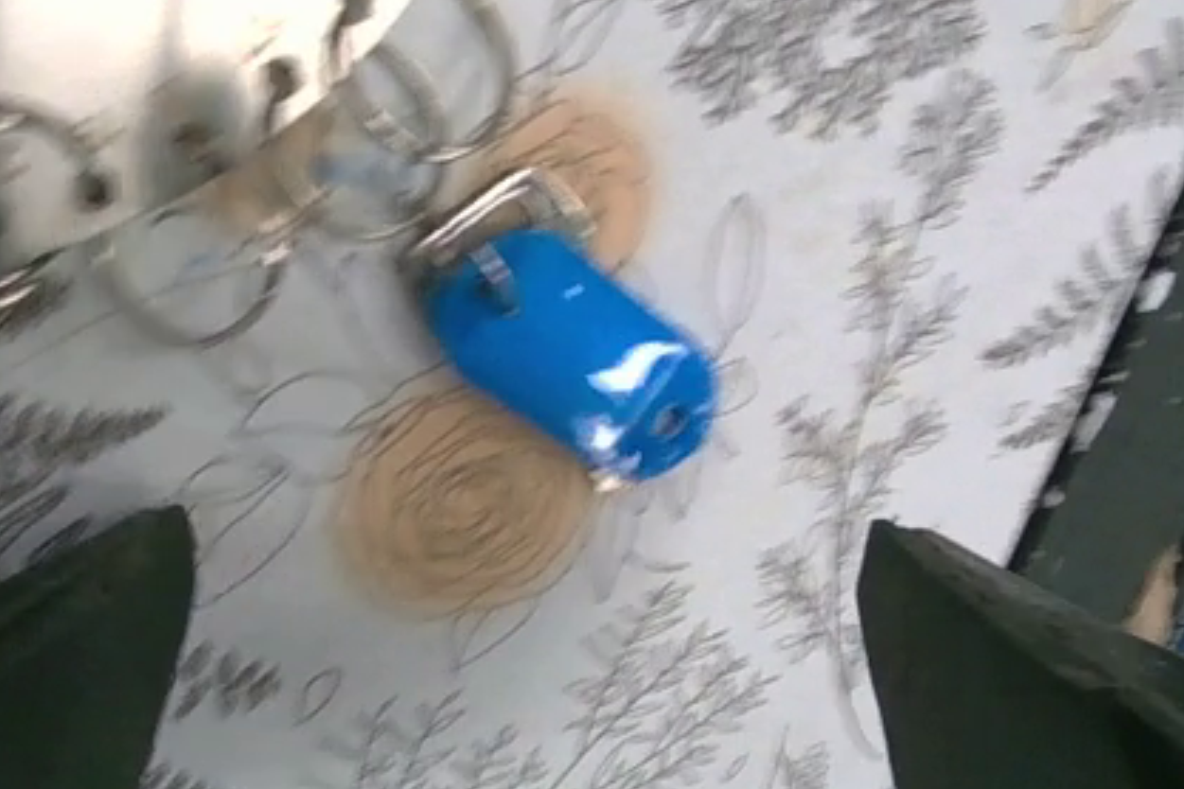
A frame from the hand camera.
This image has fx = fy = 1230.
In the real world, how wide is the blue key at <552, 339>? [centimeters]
2.2 centimeters.

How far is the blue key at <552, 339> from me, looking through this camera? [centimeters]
15.1 centimeters.

